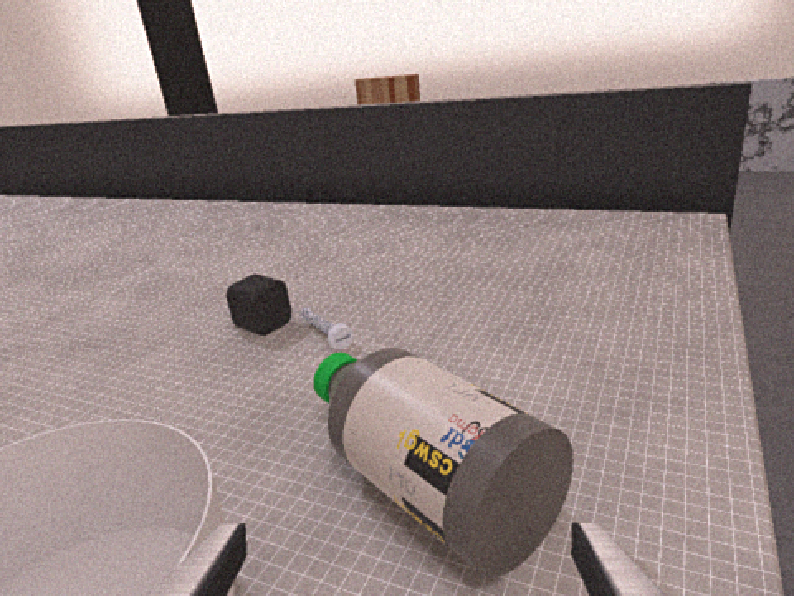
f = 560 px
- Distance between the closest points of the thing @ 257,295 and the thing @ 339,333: 0.011 m
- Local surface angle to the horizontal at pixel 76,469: 86°
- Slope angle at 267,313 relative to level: 90°
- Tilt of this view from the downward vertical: 65°
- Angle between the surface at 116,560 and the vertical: 90°
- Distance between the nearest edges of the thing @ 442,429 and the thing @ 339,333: 0.079 m
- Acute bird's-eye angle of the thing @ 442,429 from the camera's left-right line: 51°
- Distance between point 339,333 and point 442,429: 0.199 m
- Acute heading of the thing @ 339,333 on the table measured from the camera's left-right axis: 54°
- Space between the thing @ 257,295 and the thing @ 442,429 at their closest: 0.138 m
